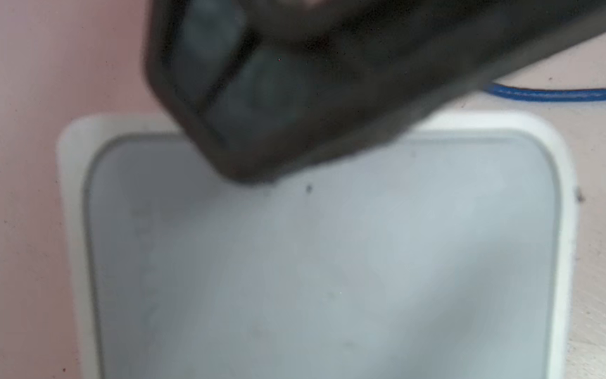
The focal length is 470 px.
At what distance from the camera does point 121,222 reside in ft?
0.212

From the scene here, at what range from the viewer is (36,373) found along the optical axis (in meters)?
0.273

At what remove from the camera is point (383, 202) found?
6.3cm

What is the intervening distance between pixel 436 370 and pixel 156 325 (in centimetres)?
4.0

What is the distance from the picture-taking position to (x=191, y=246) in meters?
0.064

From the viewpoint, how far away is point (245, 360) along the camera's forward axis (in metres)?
0.064

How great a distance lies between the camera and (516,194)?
0.062 metres

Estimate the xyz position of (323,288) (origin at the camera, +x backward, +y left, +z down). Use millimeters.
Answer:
(-64, -3, 13)

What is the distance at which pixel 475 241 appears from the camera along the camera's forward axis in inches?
2.47

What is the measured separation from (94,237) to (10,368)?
0.273 metres

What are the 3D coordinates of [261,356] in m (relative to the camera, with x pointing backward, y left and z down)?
(-0.064, 0.006, 0.022)

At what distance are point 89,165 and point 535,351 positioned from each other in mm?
65

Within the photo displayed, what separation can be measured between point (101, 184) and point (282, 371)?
0.034 metres

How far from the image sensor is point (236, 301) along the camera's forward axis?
6.4 centimetres

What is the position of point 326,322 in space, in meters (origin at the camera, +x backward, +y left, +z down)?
(-0.064, -0.003, 0.018)

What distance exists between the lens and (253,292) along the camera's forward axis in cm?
6.4

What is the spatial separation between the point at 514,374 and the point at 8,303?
311mm
